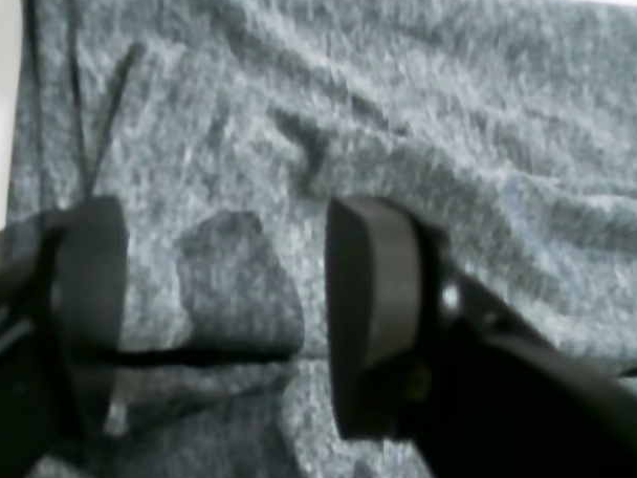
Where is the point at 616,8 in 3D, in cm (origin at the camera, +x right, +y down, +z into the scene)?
(10.0, -7.8, 21.4)

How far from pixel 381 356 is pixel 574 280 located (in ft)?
0.382

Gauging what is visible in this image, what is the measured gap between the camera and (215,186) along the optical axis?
153 mm

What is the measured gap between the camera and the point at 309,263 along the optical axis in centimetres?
15.6

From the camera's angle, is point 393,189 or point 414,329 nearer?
point 414,329

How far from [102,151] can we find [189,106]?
2.6 centimetres

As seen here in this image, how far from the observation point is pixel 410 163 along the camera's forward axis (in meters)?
0.168

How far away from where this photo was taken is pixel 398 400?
0.091 metres

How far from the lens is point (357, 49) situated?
0.183 meters

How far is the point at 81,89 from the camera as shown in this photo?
143 mm

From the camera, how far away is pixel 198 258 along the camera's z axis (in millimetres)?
146

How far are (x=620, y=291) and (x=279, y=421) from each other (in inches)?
4.55

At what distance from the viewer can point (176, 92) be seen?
0.150m

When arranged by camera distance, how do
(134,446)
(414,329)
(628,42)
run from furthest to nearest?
(628,42) > (134,446) > (414,329)

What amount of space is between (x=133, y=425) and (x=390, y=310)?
0.079 m

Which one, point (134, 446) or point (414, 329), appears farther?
point (134, 446)

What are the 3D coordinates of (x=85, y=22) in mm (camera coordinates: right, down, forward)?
(-61, -57, 146)

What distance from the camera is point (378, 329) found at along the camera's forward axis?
8.6 centimetres

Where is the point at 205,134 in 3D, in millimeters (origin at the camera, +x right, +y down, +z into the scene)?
(-31, -28, 153)

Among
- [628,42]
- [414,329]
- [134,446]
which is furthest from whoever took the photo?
[628,42]

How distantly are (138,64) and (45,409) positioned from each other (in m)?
0.096

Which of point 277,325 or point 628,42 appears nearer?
point 277,325

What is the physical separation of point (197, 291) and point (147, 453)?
0.041 meters
